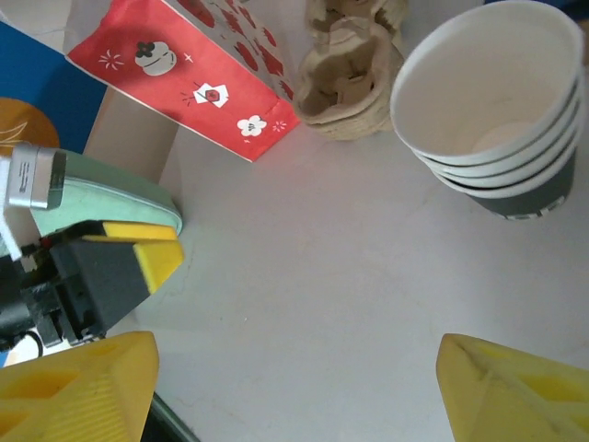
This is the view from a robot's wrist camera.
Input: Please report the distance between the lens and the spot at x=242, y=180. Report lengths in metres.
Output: 0.547
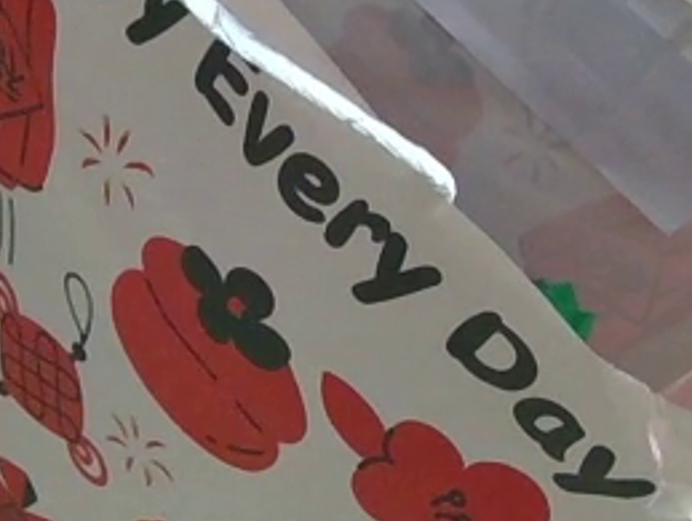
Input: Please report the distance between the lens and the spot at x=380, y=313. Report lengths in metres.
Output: 0.196
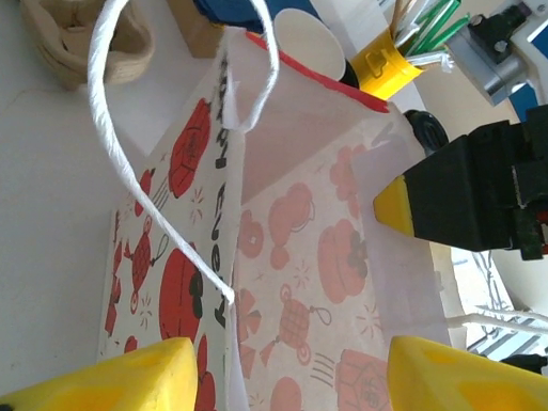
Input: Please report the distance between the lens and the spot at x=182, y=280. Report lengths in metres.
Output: 0.195
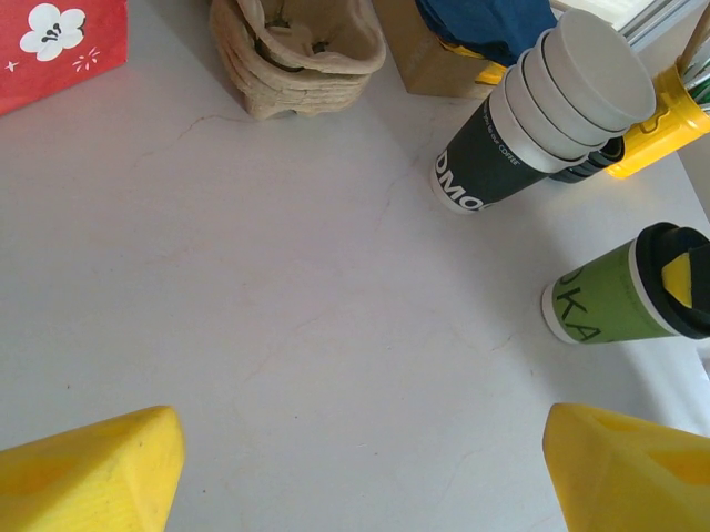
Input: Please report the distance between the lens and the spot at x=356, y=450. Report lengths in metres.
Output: 0.280
